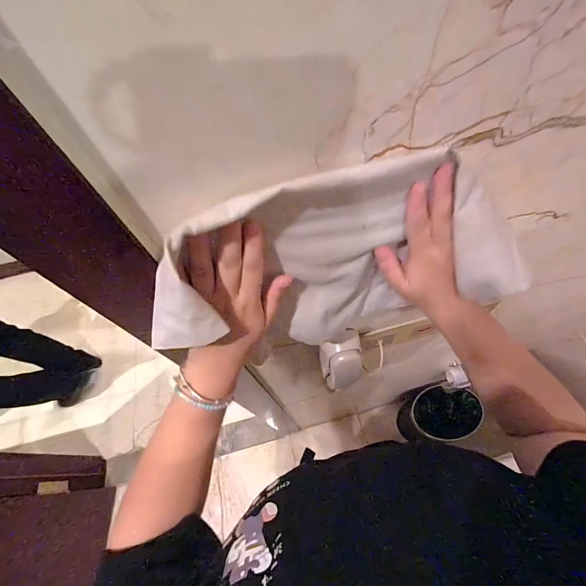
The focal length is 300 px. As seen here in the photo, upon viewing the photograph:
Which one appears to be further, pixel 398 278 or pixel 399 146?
pixel 398 278

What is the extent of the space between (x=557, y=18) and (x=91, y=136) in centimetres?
25.4

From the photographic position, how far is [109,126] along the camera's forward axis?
15.6 centimetres

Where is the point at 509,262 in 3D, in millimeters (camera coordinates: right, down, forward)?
(193, -26, 258)

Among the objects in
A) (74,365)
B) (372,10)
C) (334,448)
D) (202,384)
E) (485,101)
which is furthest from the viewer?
(74,365)

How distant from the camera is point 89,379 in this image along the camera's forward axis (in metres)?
1.658

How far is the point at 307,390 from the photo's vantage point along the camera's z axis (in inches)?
56.09

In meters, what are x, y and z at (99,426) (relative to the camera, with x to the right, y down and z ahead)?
(-0.940, 0.654, 1.513)

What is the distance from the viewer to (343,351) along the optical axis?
0.451 meters

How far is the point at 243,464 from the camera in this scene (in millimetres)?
1361

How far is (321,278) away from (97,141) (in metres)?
0.194

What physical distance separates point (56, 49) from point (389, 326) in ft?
1.587

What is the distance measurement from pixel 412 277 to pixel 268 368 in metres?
1.195

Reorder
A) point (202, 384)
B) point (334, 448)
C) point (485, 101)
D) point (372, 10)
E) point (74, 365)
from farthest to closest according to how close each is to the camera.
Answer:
point (74, 365)
point (334, 448)
point (202, 384)
point (485, 101)
point (372, 10)

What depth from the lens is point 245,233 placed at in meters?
0.230

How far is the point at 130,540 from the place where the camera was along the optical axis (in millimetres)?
271

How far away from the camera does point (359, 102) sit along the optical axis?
0.171 m

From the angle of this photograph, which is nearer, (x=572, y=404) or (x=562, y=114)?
(x=562, y=114)

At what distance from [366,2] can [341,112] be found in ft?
0.158

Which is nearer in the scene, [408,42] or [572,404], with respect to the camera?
[408,42]

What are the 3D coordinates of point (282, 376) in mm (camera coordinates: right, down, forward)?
(-46, 392, 1412)

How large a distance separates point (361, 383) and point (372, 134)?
1368mm

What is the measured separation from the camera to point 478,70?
6.69 inches
